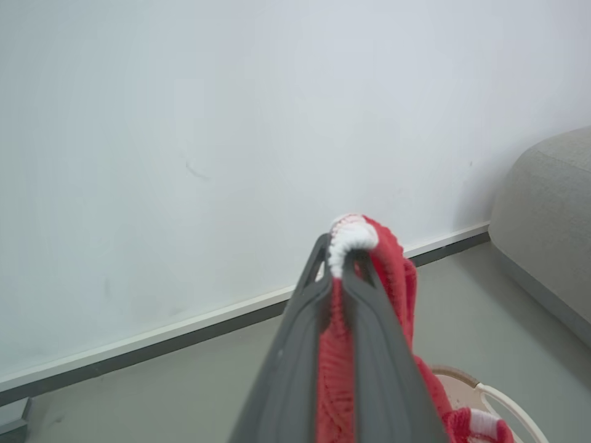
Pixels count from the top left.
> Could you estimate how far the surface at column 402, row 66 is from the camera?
18.3 inches
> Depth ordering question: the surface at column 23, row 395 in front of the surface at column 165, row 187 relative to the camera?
No
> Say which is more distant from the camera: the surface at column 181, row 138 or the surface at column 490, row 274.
The surface at column 490, row 274
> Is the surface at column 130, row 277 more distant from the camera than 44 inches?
No
